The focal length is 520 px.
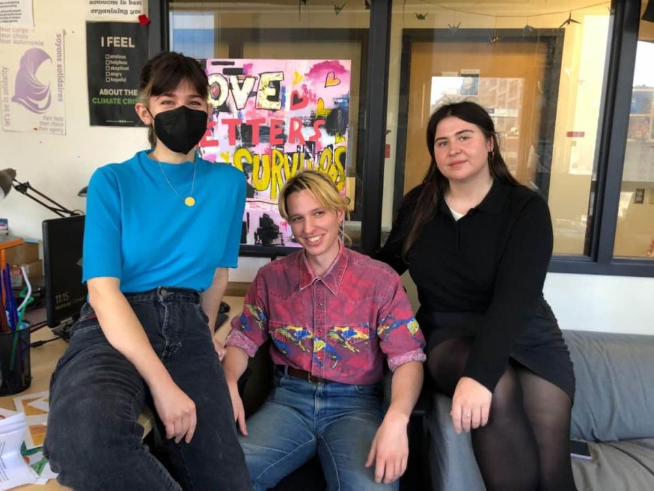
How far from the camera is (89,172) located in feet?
7.49

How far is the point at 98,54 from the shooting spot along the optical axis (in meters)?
2.19

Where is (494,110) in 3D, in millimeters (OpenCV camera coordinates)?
(862, -693, 2656)

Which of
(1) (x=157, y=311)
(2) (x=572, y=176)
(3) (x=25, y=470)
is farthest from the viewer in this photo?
(2) (x=572, y=176)

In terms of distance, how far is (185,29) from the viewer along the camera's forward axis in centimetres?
229

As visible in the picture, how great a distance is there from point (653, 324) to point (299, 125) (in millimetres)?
1734

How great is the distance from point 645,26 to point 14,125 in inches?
107

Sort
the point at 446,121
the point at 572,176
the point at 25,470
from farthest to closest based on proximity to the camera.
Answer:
the point at 572,176 > the point at 446,121 > the point at 25,470

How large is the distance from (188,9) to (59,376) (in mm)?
1796

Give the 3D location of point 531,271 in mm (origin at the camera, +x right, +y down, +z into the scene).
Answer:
(585, 73, 1479)

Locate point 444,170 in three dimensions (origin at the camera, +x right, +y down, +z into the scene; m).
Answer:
(0.37, -0.24, 1.63)

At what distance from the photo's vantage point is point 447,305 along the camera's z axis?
1637 mm

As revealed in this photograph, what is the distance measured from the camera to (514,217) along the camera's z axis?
1560mm

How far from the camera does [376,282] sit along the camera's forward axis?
60.6 inches

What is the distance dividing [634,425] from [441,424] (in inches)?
34.7

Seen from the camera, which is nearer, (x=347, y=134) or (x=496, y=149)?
(x=496, y=149)

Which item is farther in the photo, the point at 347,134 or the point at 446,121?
the point at 347,134

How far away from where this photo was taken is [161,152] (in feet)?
4.38

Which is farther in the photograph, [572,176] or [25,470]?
[572,176]

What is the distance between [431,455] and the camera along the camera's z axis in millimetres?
1543

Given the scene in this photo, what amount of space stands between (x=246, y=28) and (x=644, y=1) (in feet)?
5.57

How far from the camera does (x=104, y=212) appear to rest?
1.18 m

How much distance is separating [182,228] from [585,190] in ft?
6.61
